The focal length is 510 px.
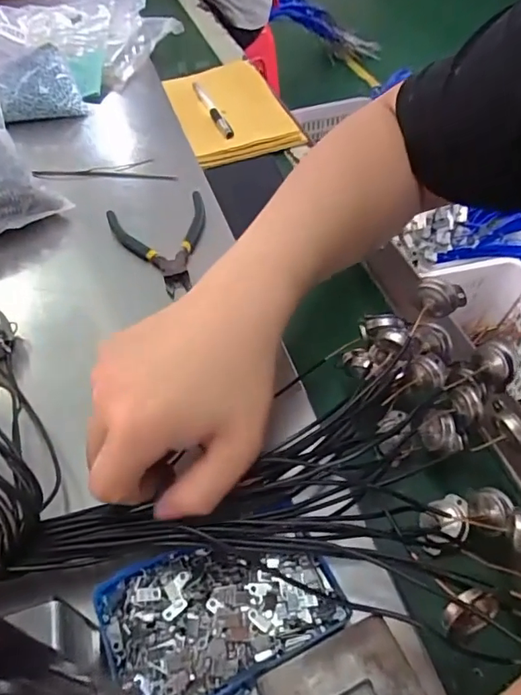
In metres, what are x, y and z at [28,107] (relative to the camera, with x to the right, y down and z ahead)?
(-0.280, -0.290, 0.592)

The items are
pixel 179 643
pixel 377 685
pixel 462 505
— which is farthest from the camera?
pixel 462 505

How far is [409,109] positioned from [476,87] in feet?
0.149

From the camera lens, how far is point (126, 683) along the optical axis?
0.240 m

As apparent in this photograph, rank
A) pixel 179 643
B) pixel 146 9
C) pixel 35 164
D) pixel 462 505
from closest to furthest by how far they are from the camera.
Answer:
pixel 179 643 < pixel 462 505 < pixel 35 164 < pixel 146 9

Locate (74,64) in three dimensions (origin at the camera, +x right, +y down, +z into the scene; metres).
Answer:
(-0.255, -0.388, 0.672)

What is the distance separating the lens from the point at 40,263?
486mm

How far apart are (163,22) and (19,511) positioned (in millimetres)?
764

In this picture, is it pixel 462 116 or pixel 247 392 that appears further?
pixel 462 116

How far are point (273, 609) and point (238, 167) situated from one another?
44.6cm

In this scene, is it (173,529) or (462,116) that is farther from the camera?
(462,116)

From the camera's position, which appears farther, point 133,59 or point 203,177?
point 133,59

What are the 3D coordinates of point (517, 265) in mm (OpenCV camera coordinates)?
(540, -175, 1100)

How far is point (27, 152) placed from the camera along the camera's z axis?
623 millimetres

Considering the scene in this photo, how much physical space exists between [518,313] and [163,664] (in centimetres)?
109.5

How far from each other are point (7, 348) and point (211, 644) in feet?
0.821

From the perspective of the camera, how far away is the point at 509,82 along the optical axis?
30.1 centimetres

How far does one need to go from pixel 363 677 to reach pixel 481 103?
12.59 inches

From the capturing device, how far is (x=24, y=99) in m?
0.587

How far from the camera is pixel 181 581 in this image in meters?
0.265

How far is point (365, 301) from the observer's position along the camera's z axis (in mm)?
470

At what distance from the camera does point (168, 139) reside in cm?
57.2

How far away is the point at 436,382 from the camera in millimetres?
313
